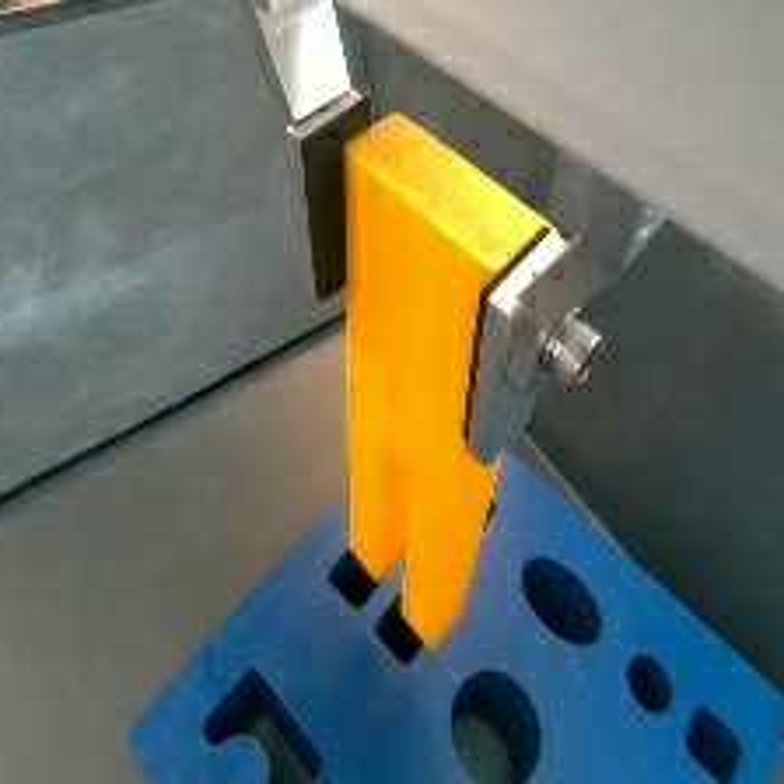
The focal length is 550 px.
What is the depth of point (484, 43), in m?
0.082
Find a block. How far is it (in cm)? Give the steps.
Position in the image: (579, 722)
Edges: (183, 675), (754, 675)
Span in pixels = 754 - 183 = 571 px
Physical span ≈ 28.5 cm
Distance = focal length × physical span / span in pixels = 550 × 28.5 / 571 = 27.5 cm
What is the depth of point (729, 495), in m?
0.311
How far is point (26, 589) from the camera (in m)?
0.324
